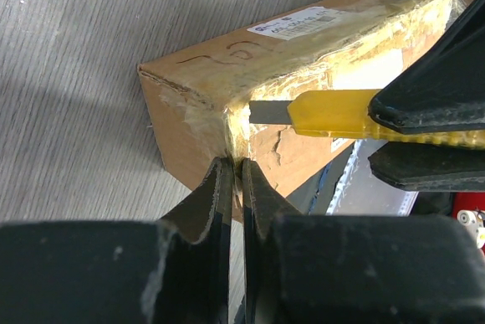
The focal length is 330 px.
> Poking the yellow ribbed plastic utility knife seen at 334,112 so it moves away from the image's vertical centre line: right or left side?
left
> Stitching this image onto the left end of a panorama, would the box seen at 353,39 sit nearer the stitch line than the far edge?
yes
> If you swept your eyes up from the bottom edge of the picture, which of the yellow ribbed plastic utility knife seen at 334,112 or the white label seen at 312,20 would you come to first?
the yellow ribbed plastic utility knife
